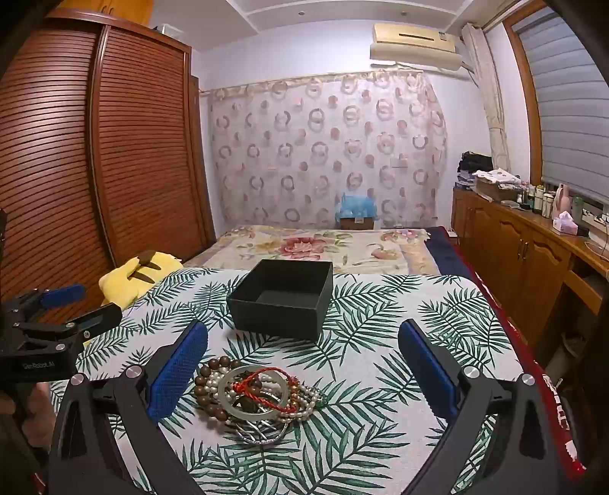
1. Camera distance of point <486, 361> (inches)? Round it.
8
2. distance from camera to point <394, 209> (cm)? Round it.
208
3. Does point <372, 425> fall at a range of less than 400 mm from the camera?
yes
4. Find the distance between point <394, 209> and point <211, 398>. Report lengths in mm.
2189
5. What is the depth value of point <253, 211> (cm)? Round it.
236
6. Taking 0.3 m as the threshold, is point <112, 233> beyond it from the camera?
yes
